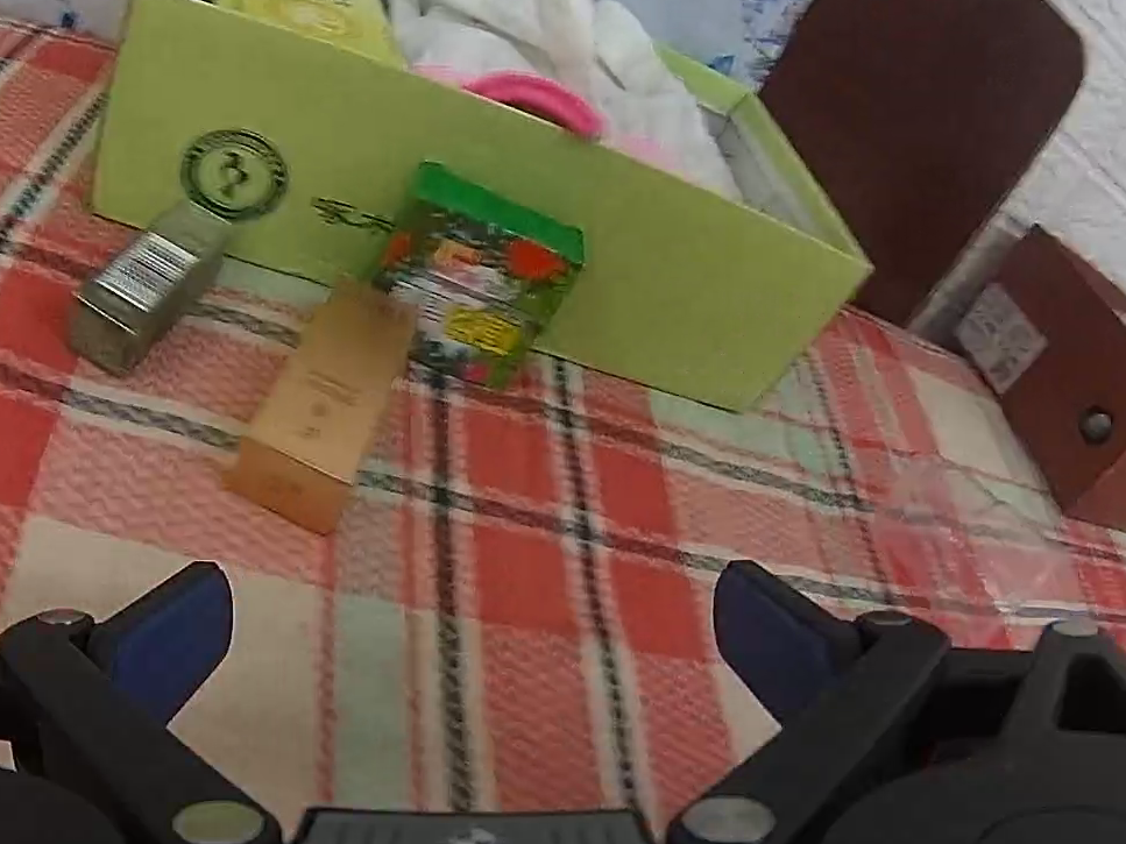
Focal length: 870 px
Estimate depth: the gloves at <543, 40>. The depth is 319 millimeters.
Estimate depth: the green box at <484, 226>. The depth is 261 millimeters.
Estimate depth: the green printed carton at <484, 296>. The depth is 278 millimeters.
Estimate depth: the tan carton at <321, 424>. The depth is 224 millimeters.
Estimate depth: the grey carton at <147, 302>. The depth is 227 millimeters.
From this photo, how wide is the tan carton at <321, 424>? 31 millimeters, roughly.
